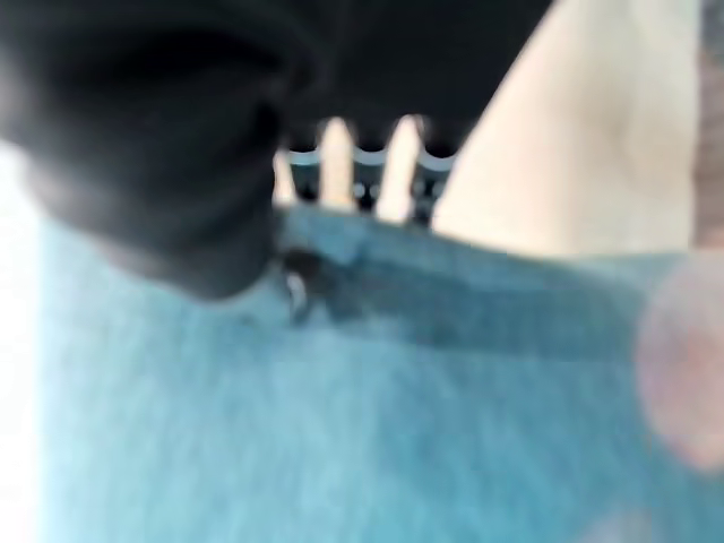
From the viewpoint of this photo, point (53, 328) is 11.0 cm away.
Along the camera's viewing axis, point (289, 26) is 5.3 cm out.
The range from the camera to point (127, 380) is 10.5 cm.
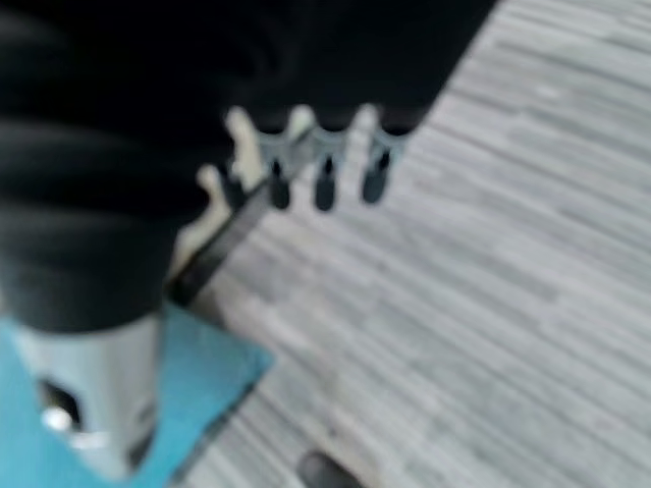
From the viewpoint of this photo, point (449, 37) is 7.1 cm away.
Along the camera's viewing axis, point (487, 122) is 79.5 cm out.
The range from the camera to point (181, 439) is 52.5 cm.
